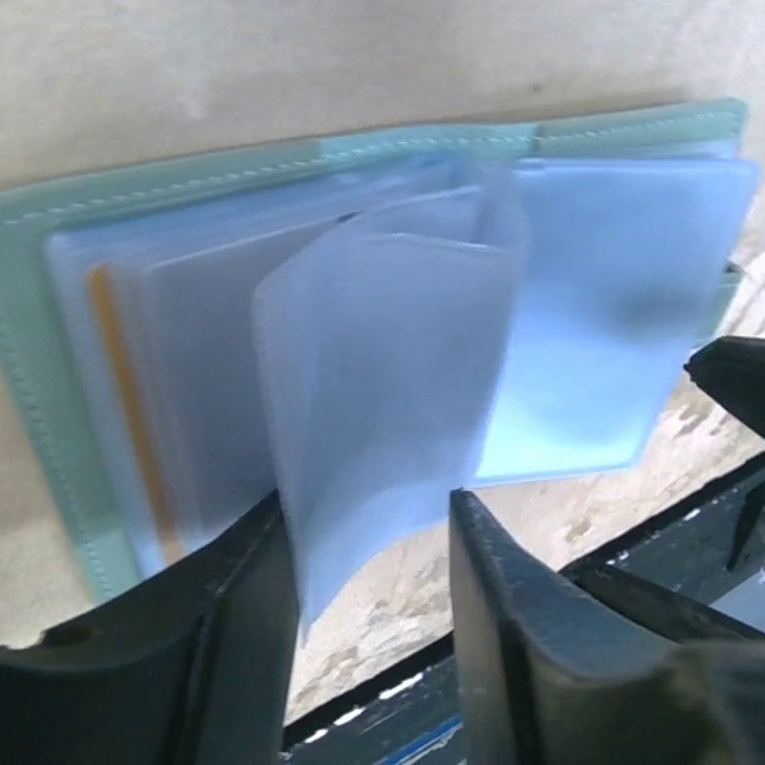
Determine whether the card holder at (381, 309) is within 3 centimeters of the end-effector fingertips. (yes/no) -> No
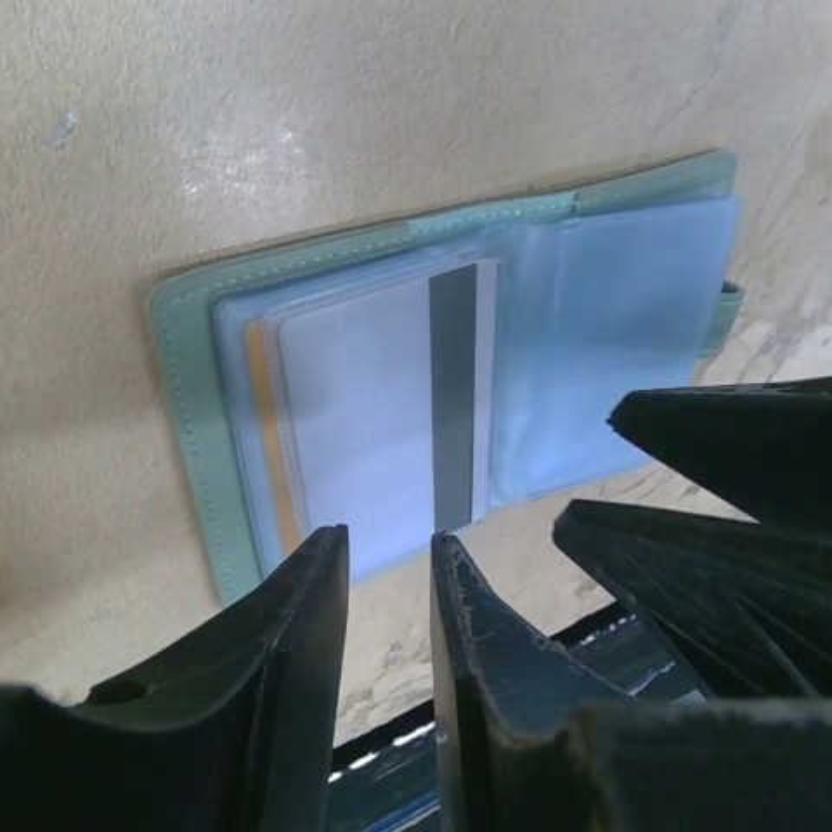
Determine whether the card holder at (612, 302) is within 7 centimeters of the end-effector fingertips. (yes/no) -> No
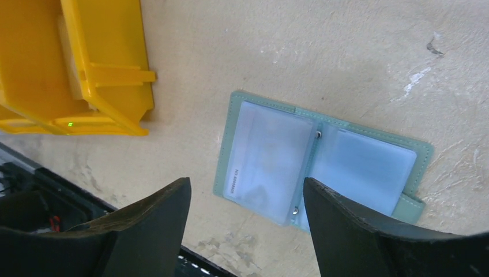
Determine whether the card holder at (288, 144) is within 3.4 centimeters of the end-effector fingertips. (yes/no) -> No
